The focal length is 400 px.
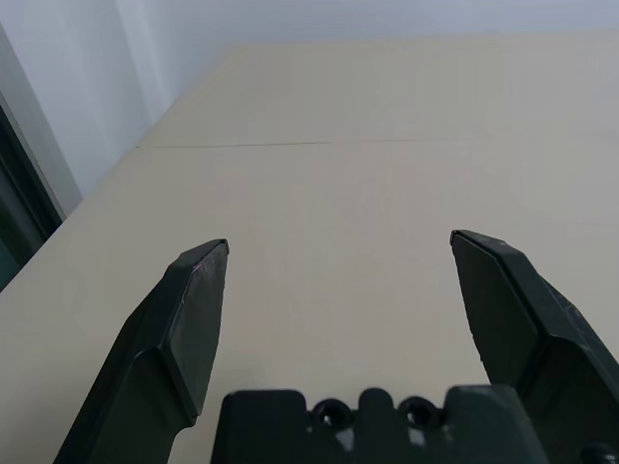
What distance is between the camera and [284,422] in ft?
0.20

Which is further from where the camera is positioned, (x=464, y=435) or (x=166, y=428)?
(x=166, y=428)

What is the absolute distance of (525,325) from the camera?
0.08 meters

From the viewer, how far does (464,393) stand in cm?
6.3

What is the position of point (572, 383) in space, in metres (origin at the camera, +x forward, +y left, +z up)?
(0.074, -0.050, -0.029)

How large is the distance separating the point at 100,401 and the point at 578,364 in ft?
0.29

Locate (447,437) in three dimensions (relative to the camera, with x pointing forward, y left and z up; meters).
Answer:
(0.057, -0.020, -0.030)

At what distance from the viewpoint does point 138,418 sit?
0.08m

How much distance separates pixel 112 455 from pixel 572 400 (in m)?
0.08

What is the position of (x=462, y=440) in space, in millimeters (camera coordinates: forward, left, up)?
(57, -22, -30)

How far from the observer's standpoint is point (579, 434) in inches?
2.83

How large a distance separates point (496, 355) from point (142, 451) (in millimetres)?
82

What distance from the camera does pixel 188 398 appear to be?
3.51 inches

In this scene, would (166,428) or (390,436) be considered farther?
(166,428)

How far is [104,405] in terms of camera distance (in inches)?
2.66

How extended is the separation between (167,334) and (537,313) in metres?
0.08

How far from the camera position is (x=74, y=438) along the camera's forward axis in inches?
2.48

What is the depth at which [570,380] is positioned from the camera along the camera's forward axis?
0.07 m

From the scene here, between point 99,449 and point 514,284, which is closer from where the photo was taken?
point 99,449
